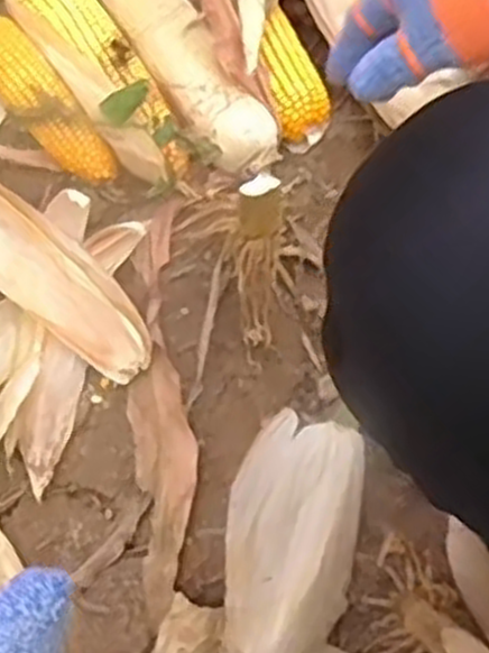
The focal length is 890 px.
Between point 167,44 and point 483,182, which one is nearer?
point 483,182

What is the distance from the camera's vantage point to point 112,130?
0.660 m

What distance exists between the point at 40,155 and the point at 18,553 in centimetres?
30.3

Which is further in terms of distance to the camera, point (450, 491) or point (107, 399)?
point (107, 399)

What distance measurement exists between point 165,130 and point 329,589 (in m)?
0.340

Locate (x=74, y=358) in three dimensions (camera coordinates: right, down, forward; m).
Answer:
(-0.128, 0.024, 0.667)

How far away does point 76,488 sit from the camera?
673mm

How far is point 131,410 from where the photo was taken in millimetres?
667

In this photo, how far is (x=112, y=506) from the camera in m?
0.673

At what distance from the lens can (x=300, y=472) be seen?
66.6cm

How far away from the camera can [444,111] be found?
1.059 feet

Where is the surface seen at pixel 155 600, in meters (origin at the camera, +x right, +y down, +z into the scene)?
(-0.065, 0.197, 0.650)

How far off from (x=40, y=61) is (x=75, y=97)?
4.2 centimetres

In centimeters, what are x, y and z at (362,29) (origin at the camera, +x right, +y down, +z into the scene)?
(6.0, -15.0, 45.0)

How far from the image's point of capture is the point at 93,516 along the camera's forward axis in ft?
2.209

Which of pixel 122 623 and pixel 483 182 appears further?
pixel 122 623

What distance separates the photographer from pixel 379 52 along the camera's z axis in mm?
434

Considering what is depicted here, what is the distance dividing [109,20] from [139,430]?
1.021 ft

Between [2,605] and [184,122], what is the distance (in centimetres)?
53.5

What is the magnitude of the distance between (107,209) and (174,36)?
144 millimetres

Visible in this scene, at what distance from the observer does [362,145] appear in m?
0.733
